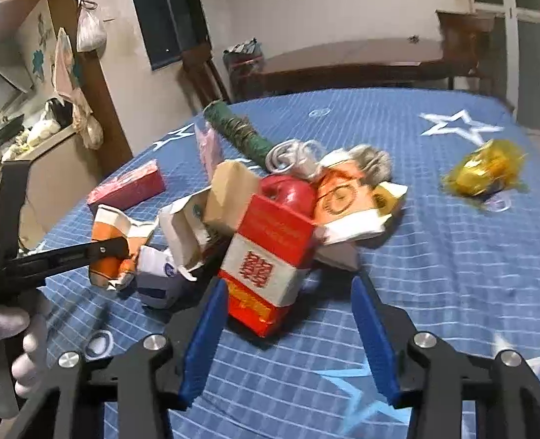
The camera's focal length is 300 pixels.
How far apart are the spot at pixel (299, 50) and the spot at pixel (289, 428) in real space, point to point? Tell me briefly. Best guess: 190.4 centimeters.
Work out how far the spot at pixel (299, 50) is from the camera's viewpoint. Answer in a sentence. I'd say 164.8 centimeters.
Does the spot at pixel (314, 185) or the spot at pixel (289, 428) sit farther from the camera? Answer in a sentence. The spot at pixel (314, 185) is deeper.
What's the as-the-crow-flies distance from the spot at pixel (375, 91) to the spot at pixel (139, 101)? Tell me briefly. Around 136.5 centimeters, point to point.
